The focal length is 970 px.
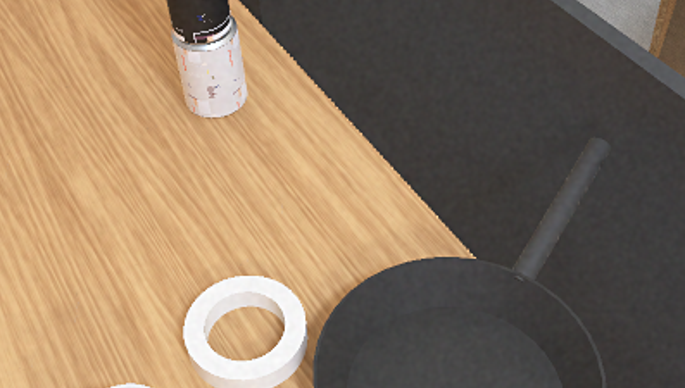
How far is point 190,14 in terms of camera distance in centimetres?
100.8

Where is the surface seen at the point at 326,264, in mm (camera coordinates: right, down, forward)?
(-17, 70, 979)

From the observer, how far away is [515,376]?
0.886m

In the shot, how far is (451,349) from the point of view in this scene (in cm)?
90.6

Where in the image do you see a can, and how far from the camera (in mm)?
[213,75], 1071 mm

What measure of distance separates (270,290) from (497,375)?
0.219 m

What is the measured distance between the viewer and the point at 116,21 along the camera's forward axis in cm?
125.7

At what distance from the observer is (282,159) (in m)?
1.077

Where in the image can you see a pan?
(466, 373)

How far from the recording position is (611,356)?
120.9cm

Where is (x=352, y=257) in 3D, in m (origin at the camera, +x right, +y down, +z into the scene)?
(0.009, 0.063, 0.984)

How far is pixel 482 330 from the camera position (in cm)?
91.9

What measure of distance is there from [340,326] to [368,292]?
0.043 meters

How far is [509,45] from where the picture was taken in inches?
43.20
